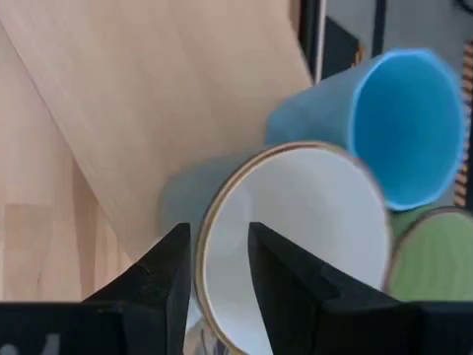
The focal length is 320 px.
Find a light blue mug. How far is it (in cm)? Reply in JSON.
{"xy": [401, 124], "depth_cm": 21.9}
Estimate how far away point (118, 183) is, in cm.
22.7
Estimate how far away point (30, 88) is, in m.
0.331
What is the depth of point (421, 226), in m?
0.201
